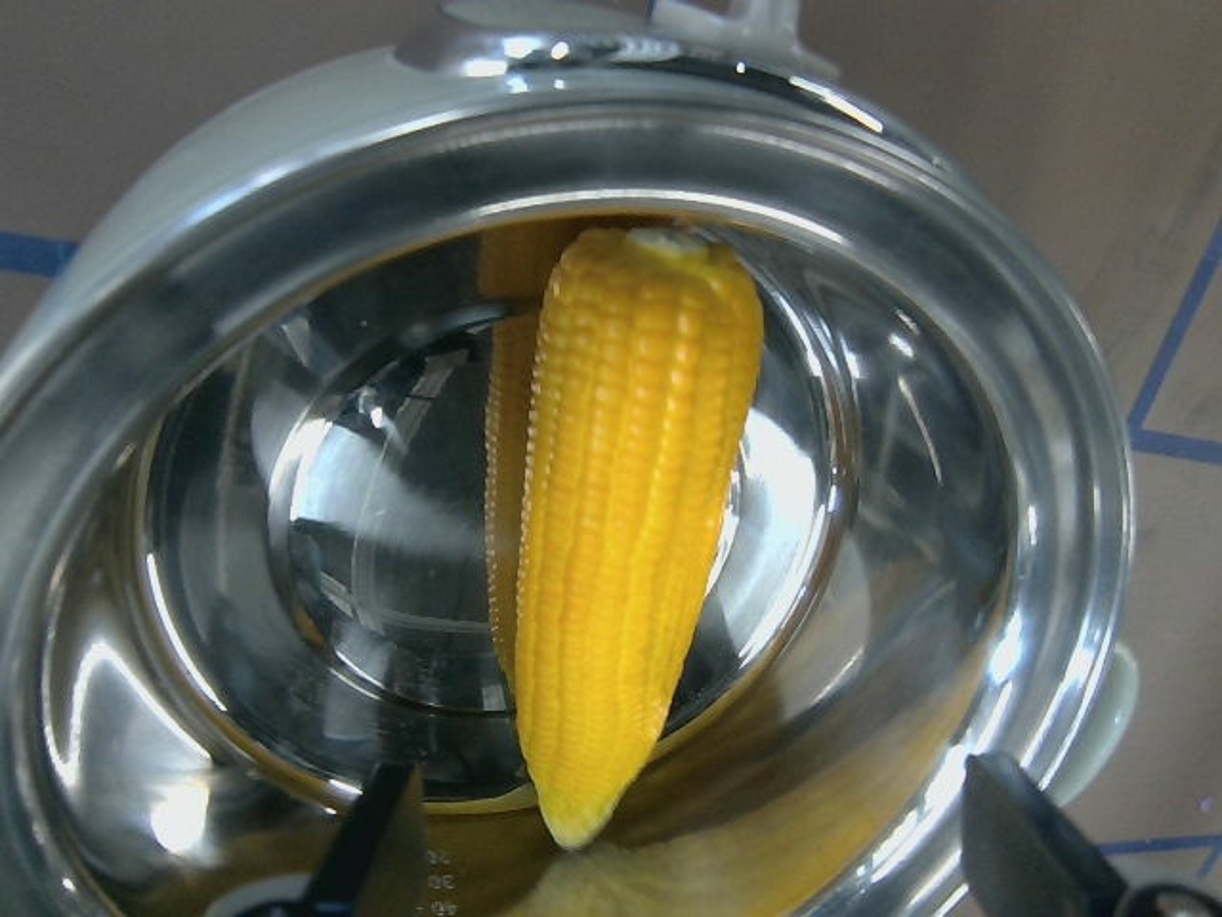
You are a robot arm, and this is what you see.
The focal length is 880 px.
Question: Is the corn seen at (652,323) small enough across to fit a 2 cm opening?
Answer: No.

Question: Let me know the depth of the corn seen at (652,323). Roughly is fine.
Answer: About 17 cm.

